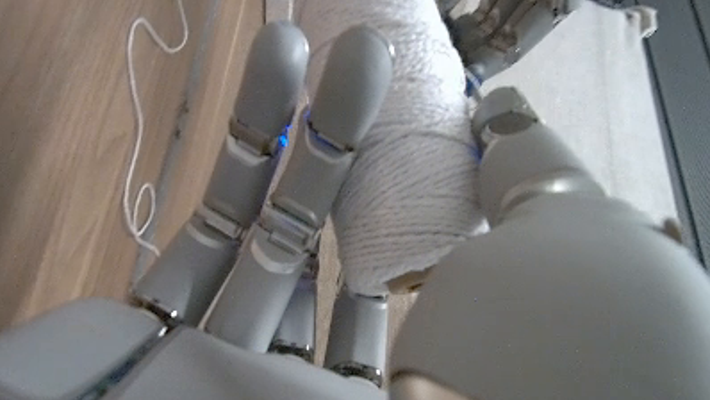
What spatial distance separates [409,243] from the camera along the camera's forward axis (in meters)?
0.104

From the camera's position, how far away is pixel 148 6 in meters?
0.227

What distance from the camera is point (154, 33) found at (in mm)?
241

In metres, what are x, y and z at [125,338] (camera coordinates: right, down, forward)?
(-0.040, 0.022, 0.063)

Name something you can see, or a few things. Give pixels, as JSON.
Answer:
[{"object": "white spool", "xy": [384, 124]}]

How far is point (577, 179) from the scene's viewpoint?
8.7cm

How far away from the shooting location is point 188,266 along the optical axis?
0.091 meters

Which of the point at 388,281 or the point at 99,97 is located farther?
the point at 99,97

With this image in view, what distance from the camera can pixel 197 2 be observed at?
1.023 ft

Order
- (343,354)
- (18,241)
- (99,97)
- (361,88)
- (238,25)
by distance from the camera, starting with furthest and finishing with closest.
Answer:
(238,25), (99,97), (18,241), (343,354), (361,88)

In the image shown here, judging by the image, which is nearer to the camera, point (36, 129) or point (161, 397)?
point (161, 397)

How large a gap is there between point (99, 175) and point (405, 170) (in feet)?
0.557

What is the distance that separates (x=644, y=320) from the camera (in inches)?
1.91

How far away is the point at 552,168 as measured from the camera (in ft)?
0.294

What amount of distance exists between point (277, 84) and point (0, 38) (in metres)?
0.101

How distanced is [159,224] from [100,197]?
0.331ft

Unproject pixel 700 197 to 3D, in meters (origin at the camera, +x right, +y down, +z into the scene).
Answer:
(0.837, 0.004, 1.065)

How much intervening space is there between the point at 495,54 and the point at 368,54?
304mm
